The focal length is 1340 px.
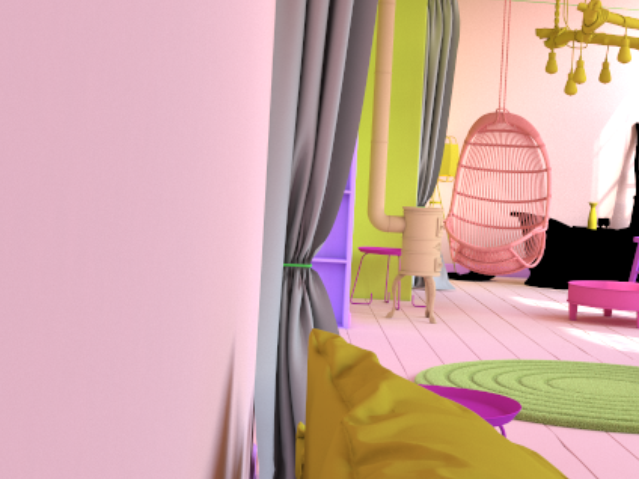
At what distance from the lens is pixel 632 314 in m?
11.2

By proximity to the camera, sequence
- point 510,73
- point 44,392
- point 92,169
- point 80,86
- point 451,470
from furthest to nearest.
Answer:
1. point 510,73
2. point 451,470
3. point 92,169
4. point 80,86
5. point 44,392

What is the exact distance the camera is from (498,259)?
34.4ft

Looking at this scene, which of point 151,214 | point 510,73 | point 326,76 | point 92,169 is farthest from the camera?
point 510,73

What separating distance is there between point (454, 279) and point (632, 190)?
236cm

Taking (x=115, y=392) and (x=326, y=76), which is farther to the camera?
(x=326, y=76)

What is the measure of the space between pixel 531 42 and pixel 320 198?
10457 mm

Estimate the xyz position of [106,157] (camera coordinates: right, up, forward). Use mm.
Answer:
(-88, 34, 550)

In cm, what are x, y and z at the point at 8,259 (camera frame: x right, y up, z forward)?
(-9, -1, 37)

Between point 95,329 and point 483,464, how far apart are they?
1.08 metres

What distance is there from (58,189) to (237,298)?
179 centimetres

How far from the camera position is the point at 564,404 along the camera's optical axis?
6227 millimetres

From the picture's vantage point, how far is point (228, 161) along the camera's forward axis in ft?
5.36

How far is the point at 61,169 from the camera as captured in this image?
442mm

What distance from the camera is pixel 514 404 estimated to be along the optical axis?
12.4 ft

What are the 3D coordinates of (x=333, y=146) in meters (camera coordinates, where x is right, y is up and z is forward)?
(0.05, 0.32, 4.54)

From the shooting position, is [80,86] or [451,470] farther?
[451,470]

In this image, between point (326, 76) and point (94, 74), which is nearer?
point (94, 74)

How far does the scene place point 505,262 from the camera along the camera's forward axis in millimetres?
10484

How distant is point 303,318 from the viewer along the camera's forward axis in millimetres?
4457

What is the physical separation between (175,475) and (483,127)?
999 centimetres

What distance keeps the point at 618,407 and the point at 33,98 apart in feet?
19.8

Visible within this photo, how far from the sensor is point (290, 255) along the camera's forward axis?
4.46 meters
